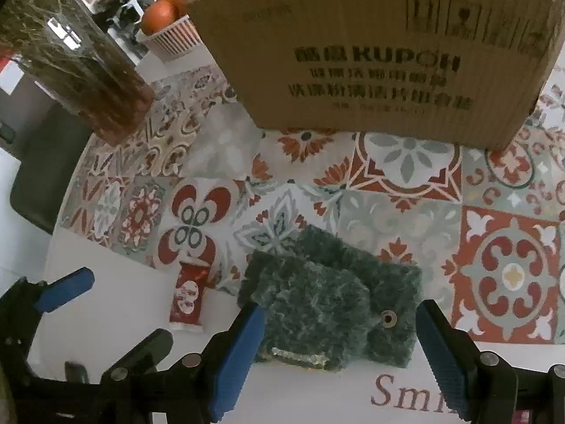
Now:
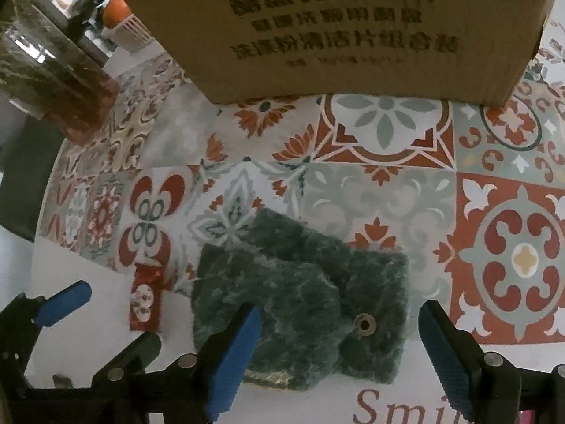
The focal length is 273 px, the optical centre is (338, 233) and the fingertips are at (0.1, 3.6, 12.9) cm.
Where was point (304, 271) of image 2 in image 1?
[343, 276]
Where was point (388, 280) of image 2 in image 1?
[407, 286]
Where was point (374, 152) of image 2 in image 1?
[398, 185]
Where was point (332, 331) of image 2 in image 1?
[363, 323]
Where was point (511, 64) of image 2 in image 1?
[512, 119]
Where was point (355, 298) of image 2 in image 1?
[381, 298]
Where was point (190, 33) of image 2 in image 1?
[252, 67]
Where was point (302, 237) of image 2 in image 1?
[341, 249]
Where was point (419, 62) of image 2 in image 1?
[440, 115]
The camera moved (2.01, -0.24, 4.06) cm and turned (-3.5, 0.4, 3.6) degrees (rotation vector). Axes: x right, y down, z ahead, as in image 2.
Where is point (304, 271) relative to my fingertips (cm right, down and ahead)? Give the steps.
Same point in image 1: (343, 276)
Lens distortion: small
Corrected for the turn = (343, 276) rotated by (3.5, -0.4, -3.6) degrees = (343, 259)
Disparity in x = 343 - 304 = 39 px
Pixels from centre = 343 - 338 = 5 px
Depth = (focal length × move right - pixels from centre × move ahead) / disparity = (273 × 2.01 - 5 × 4.06) / 39 = (548.73 - 20.3) / 39 = 528.43 / 39 = 13.5 cm
Right of the camera = (x - centre x) × depth / focal length = (304 - 338) × 13.5 / 273 = -1.7 cm
Down from the camera = (y - centre y) × depth / focal length = (271 - 233) × 13.5 / 273 = 1.9 cm
From the fingertips = (right, down, depth) - fingertips = (-1.7, 1.9, 13.5) - (0.1, 3.6, 12.9) = (-1.8, -1.7, 0.6) cm
If I closed now, would that point be between the fingertips? maybe
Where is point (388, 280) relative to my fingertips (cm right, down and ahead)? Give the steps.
Same point in image 1: (407, 286)
Lens distortion: too large to triangulate
Estimated depth ≈ 12.6 cm
Right of the camera = (x - centre x) × depth / focal length = (388 - 338) × 12.6 / 273 = 2.3 cm
Down from the camera = (y - centre y) × depth / focal length = (280 - 233) × 12.6 / 273 = 2.2 cm
From the fingertips = (right, down, depth) - fingertips = (2.3, 2.2, 12.6) - (0.1, 3.6, 12.9) = (2.2, -1.4, -0.3) cm
If I closed now, would that point be between the fingertips? maybe
